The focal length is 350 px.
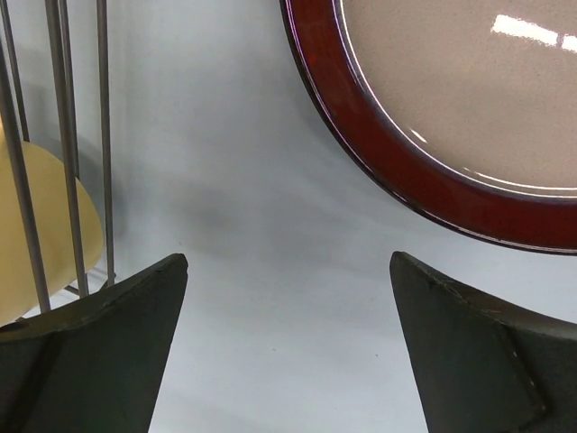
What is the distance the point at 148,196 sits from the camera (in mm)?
196

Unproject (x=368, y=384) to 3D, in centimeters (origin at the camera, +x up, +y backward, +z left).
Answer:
(-10.5, -21.6, -4.8)

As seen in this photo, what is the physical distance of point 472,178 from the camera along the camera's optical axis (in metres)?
0.136

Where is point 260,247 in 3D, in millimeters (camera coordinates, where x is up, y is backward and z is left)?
(-17, -191, 17)

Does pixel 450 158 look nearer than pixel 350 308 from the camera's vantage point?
Yes

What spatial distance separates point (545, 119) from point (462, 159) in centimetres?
3.0

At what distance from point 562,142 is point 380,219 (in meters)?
0.074

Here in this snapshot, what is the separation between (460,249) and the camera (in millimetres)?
159

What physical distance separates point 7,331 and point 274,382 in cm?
20.0

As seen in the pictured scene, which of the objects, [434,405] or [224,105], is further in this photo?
[224,105]

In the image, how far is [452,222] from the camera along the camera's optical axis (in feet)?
0.429

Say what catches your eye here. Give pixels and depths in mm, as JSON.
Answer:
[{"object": "dish rack", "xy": [63, 135], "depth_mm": 176}, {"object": "yellow-orange mug", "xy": [54, 216], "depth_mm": 165}]

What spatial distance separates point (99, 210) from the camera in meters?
0.211

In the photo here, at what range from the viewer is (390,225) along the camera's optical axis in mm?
163

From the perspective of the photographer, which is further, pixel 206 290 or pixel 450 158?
pixel 206 290

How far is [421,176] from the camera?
0.133 meters

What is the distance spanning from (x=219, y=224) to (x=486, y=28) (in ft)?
0.478

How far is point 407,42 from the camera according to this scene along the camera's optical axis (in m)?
0.123
